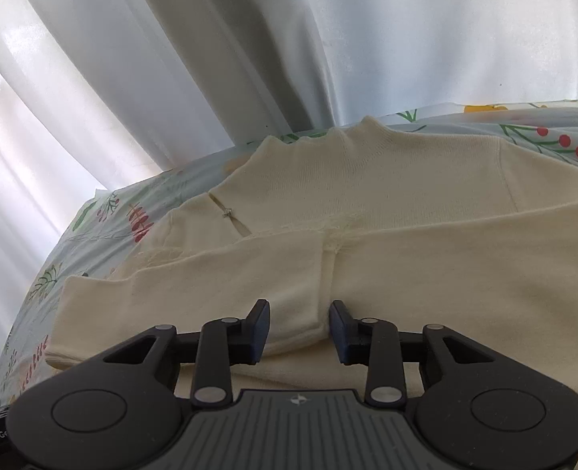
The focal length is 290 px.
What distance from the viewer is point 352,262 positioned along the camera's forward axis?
0.185 metres

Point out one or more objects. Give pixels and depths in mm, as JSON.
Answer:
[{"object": "floral sheet", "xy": [95, 227], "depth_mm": 455}, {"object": "sweater", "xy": [415, 207], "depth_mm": 193}]

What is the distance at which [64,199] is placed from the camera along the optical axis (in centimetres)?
59.4

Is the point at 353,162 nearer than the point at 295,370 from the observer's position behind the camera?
No

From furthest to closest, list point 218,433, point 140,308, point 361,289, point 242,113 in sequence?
point 242,113 → point 140,308 → point 361,289 → point 218,433

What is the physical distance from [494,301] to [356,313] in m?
0.078

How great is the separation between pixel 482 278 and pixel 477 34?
0.887ft

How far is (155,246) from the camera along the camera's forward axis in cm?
29.0

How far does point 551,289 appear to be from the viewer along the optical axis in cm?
11.1

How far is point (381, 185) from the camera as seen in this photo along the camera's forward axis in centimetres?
22.0

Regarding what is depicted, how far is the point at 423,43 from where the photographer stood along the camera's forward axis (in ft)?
0.820

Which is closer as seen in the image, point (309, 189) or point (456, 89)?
point (309, 189)

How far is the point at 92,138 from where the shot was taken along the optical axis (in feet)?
1.530

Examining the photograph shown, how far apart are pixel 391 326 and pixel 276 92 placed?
32.4 centimetres

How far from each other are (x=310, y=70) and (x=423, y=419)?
0.344 meters

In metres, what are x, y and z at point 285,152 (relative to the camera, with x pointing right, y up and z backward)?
(-0.004, 0.082, -0.291)

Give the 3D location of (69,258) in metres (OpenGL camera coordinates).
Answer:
(-0.410, -0.043, -0.446)

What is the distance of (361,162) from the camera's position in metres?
0.247
